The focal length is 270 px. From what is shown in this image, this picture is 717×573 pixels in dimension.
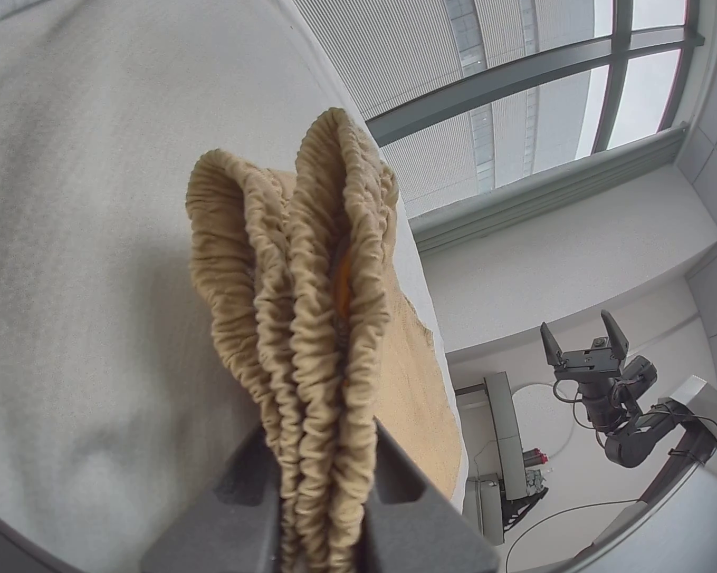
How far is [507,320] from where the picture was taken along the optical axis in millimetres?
1841

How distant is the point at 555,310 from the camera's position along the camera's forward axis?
1729 mm

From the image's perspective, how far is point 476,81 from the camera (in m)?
1.092

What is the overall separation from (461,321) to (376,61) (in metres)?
1.691

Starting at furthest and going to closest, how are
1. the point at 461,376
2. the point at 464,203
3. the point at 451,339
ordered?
the point at 461,376, the point at 451,339, the point at 464,203

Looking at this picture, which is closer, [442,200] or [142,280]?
[142,280]

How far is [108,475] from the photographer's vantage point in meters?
0.040

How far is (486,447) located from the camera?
2.146m

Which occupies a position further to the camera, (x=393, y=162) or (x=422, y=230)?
(x=422, y=230)

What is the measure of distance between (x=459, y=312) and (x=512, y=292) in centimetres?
39.9

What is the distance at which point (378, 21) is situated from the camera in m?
0.804

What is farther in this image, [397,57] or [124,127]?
[397,57]

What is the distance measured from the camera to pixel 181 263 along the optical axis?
0.077m

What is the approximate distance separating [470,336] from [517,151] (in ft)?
4.151

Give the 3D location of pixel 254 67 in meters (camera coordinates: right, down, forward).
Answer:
(-0.075, -0.170, 0.161)

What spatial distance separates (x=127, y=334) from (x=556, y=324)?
2.325m

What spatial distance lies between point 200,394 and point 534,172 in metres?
2.219

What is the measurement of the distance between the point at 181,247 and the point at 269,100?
16.1 centimetres

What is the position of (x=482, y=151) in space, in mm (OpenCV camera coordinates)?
(767, -785, 1476)

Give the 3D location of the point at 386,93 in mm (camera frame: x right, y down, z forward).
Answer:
(165, -918, 1132)

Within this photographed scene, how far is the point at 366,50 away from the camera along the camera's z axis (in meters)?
0.917

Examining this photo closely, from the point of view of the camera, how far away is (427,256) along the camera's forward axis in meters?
2.085

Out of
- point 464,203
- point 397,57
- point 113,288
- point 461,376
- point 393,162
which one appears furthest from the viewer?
point 461,376
